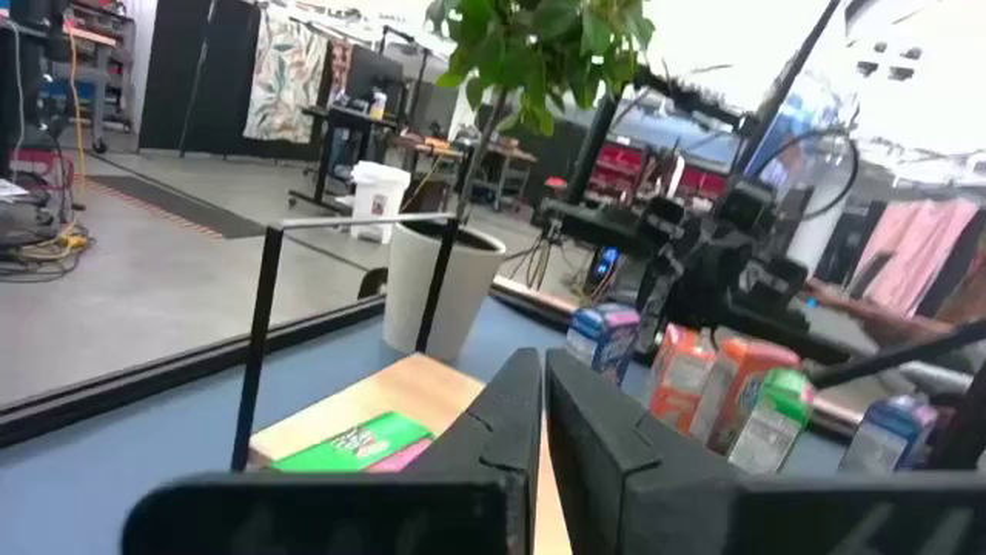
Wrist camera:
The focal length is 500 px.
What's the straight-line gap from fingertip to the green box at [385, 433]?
261 mm.

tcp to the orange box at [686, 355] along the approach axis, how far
311 mm.

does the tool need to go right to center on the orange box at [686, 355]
Yes.

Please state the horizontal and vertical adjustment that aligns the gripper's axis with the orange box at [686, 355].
Right by 162 mm; down by 164 mm.

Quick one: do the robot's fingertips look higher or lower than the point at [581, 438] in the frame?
Higher.

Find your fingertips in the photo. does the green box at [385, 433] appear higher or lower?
Lower.

